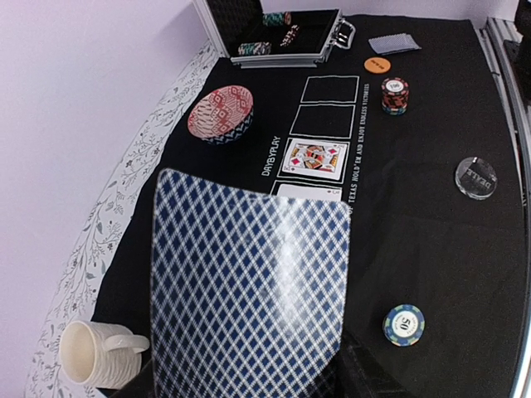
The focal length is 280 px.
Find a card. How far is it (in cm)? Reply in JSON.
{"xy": [310, 157], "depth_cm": 39.6}
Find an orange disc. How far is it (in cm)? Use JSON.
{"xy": [377, 65], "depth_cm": 45.0}
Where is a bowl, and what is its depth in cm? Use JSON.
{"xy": [220, 118], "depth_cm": 49.3}
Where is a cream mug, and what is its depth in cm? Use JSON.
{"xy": [100, 356], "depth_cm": 27.0}
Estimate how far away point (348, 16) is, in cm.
56.8
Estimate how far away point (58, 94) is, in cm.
41.0
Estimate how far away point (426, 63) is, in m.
0.420
